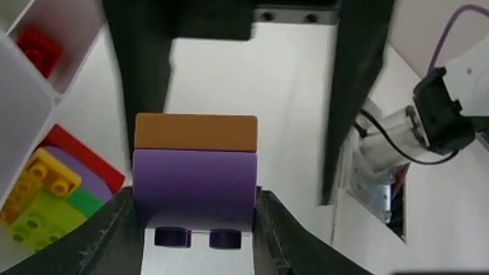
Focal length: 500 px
The physical length of the purple brick at pixel (x=205, y=186) comes to roughly 3cm.
The width across the purple brick at pixel (x=205, y=186) works out to 2cm.
In camera coordinates, the red lego at pixel (x=39, y=47) has a depth of 37cm.
The distance of the purple brick at pixel (x=205, y=186) from the red lego at pixel (x=39, y=47) is about 29cm.
